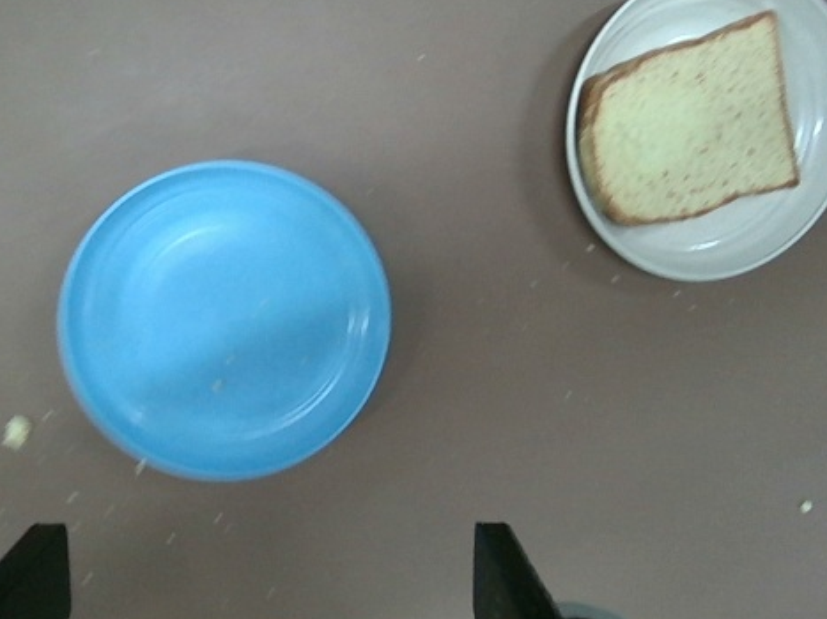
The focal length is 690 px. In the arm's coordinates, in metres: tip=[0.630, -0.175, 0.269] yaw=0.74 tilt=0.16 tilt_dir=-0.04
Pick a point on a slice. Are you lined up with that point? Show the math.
Slice: pixel (684, 124)
Going straight down, the gripper lands at: (250, 290)
Offset right in the image ≈ 0.277 m
Offset up in the image ≈ 0.099 m
Image right, in the arm's axes = (cos(yaw), sin(yaw)) = (cos(0.74), sin(0.74)) = (0.738, 0.674)
Image up, in the arm's axes = (-sin(yaw), cos(yaw)) = (-0.674, 0.738)
Move = offset right · image right + offset up · image up = 0.277 · (0.738, 0.674) + 0.099 · (-0.674, 0.738) = (0.138, 0.260) m
Goal = tip + move = (0.630, -0.175) + (0.138, 0.260) = (0.768, 0.085) m
Distance to move = √(0.138² + 0.260²) = 0.294 m
Lined up (within 0.02 m)? 0.294 ≥ 0.02, so no
